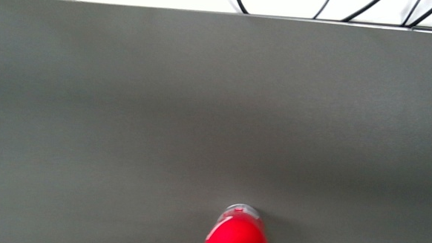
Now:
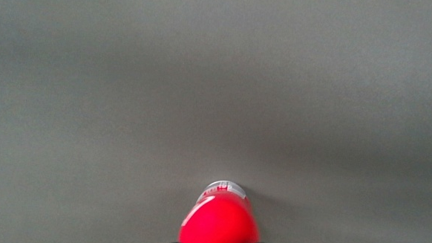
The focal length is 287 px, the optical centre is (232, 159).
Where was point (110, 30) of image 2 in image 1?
[145, 78]
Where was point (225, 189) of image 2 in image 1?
[241, 210]
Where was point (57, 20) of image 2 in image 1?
[103, 71]
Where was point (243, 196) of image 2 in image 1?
[256, 217]
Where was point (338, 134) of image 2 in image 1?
[340, 163]
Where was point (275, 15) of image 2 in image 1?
[282, 63]
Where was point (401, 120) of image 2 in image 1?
[395, 149]
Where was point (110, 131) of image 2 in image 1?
[144, 161]
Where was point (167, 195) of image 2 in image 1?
[191, 216]
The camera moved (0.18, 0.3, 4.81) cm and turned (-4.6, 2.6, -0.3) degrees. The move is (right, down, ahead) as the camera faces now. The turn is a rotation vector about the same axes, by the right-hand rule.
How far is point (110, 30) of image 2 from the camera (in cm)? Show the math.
Same point in image 1: (145, 78)
Lens distortion: small
Without the rotation = (145, 78) rotated by (4.6, -2.6, 0.3) degrees = (129, 51)
Shift in y = 51 - 30 = 21 px
Pixels from centre = 51 - 159 = -108 px
Depth = (focal length × move down - pixels from centre × move ahead) / shift = (287 × 0.3 - (-108) × 4.81) / 21 = (86.1 - (-519.48)) / 21 = 605.58 / 21 = 28.8 cm
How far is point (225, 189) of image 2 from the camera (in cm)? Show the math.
Same point in image 1: (241, 210)
Lens distortion: small
Without the rotation = (241, 210) rotated by (4.6, -2.6, 0.3) degrees = (228, 187)
Shift in x = 228 - 225 = 3 px, too small to triangulate
Depth by eye ≈ 24.8 cm
